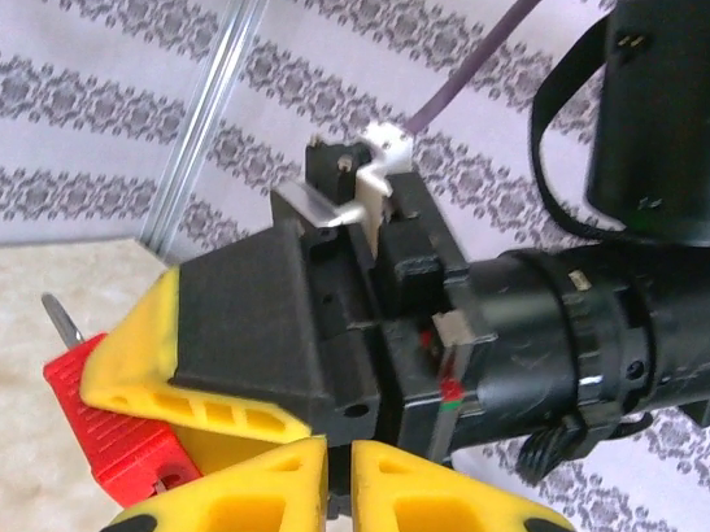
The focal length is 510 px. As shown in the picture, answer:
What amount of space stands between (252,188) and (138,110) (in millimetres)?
195

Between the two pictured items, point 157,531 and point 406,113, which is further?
point 406,113

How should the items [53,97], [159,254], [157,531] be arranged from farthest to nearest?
[159,254] > [53,97] > [157,531]

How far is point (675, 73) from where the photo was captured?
0.408 feet

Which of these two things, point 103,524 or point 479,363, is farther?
point 103,524

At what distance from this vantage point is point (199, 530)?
0.063m

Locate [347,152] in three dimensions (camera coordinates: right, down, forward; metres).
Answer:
(-0.003, -0.043, 0.193)

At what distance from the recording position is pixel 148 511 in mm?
64

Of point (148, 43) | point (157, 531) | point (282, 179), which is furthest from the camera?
point (282, 179)

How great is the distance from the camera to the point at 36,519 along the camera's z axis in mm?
360

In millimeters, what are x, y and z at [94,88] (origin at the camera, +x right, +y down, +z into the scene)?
(-333, -226, 639)

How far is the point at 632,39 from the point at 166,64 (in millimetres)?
706

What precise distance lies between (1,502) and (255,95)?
0.612 meters

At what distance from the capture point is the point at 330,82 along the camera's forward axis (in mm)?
725

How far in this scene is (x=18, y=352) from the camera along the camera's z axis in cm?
49.3

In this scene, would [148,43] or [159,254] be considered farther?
[159,254]

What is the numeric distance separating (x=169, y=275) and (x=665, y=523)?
70.2 centimetres

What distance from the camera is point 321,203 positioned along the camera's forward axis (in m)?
0.188

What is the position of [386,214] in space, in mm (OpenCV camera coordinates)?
(9, -14, 145)

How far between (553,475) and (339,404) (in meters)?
0.642

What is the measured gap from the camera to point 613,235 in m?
0.162

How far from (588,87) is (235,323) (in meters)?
0.603

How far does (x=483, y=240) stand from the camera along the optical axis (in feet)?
2.170
